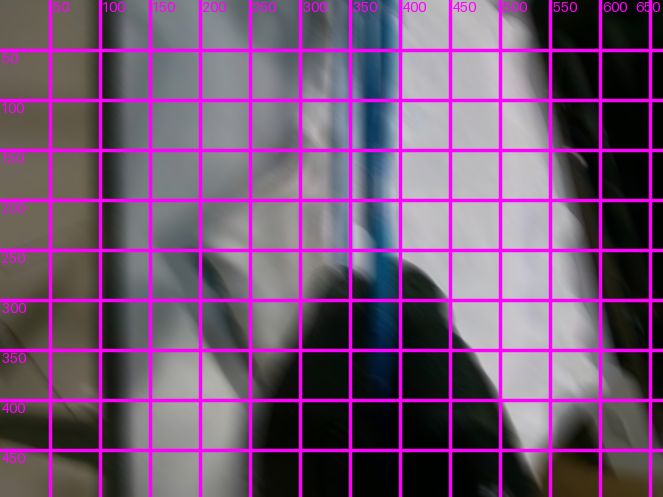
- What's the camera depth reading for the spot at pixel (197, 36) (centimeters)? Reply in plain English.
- Roughly 17.2 cm.
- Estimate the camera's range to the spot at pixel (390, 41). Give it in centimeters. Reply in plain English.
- 7.9 cm.
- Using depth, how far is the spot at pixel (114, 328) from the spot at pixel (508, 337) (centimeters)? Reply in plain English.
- approx 28.8 cm
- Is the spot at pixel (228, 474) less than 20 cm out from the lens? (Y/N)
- Y.
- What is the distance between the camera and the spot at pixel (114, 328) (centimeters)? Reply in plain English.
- I'd estimate 12.8 cm.
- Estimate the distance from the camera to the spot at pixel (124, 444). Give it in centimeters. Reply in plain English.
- The spot at pixel (124, 444) sits about 12.2 cm away.
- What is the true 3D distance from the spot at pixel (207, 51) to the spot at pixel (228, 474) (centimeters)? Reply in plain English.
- Best guess: 16.2 cm.
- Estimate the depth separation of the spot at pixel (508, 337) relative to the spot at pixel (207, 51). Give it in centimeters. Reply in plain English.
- by 15.0 cm
